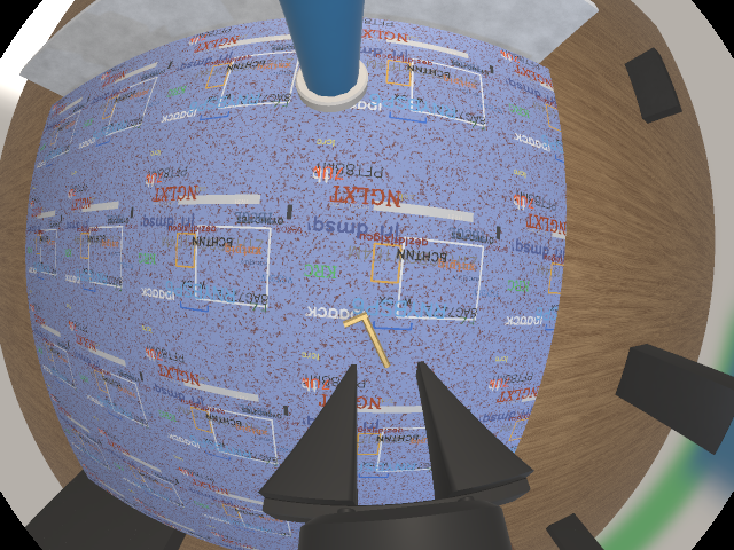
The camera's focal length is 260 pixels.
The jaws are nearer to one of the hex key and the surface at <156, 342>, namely the hex key.
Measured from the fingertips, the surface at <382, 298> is 18 cm away.
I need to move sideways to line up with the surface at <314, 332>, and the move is 7 cm to the left.
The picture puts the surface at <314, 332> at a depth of 30 cm.
